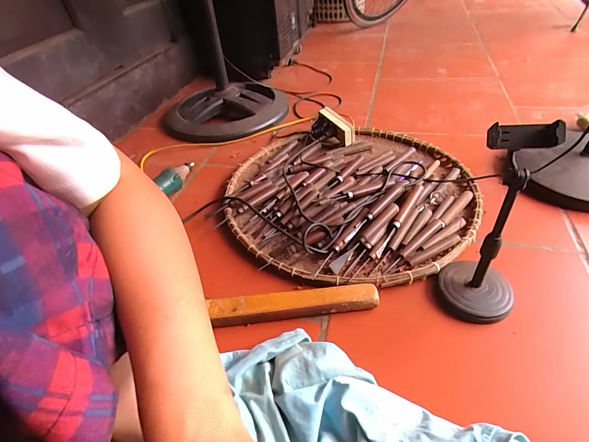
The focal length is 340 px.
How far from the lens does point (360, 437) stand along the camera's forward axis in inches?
14.90

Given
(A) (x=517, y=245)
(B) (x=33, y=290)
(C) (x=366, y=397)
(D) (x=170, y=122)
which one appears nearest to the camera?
(B) (x=33, y=290)

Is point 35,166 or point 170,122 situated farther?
point 170,122

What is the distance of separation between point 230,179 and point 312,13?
1870 millimetres

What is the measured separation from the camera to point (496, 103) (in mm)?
1032

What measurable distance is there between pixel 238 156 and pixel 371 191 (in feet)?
1.310

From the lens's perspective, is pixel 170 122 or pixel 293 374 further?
pixel 170 122

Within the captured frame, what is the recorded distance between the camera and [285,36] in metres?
1.286

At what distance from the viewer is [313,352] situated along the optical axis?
0.467m

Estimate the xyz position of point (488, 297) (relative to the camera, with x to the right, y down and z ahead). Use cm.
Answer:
(29.1, 11.5, 51.7)

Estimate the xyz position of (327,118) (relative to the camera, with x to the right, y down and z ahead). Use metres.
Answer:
(0.086, -0.268, 0.905)

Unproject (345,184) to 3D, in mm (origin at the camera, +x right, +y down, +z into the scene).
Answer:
(109, -79, 738)

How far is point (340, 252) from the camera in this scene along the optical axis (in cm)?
61.1

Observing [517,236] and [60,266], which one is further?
[517,236]

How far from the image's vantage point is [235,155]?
93.8 cm

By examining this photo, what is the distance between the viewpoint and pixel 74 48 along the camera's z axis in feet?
3.099

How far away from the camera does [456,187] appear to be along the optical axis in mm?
731

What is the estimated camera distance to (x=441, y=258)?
0.585 m

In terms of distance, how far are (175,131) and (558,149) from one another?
0.961 metres

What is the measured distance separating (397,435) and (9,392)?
1.239 ft

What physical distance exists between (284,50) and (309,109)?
0.368 meters

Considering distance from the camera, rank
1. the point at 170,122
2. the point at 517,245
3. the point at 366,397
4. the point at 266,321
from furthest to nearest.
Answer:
the point at 170,122
the point at 517,245
the point at 266,321
the point at 366,397

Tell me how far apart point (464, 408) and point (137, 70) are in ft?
4.026
